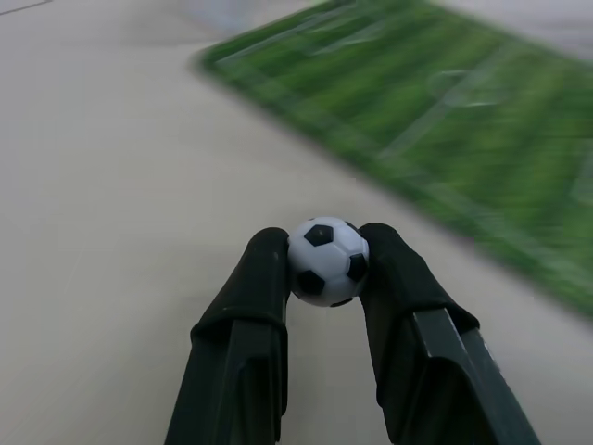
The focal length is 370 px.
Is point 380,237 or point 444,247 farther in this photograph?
point 444,247

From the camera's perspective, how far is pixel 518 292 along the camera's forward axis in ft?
0.408

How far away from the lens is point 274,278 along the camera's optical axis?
0.071 metres

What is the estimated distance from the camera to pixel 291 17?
9.94 inches

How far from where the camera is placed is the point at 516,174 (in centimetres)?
16.2

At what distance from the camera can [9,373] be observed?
0.101 metres

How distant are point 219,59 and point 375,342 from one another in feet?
0.629

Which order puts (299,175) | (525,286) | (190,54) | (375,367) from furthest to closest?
1. (190,54)
2. (299,175)
3. (525,286)
4. (375,367)

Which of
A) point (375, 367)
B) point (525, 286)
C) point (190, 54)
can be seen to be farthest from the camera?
point (190, 54)

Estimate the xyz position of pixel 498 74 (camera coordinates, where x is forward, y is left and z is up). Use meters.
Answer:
(0.221, -0.123, 0.092)

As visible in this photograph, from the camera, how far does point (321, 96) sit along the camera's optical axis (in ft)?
0.633

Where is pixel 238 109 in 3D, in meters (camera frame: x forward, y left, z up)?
(0.183, 0.029, 0.057)

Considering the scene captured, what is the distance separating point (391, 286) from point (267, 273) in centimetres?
2.4

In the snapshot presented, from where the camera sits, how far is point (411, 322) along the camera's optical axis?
63 mm

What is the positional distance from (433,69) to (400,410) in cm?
20.9

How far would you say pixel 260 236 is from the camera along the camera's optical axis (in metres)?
0.085

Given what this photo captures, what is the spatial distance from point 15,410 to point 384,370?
9.6 cm

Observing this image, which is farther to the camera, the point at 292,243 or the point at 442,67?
the point at 442,67

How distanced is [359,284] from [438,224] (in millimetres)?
73

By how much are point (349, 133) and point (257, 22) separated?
126 mm

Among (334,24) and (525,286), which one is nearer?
(525,286)

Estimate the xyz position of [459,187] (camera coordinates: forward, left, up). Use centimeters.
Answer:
(15.5, -6.9, 1.5)

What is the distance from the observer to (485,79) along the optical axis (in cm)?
21.6
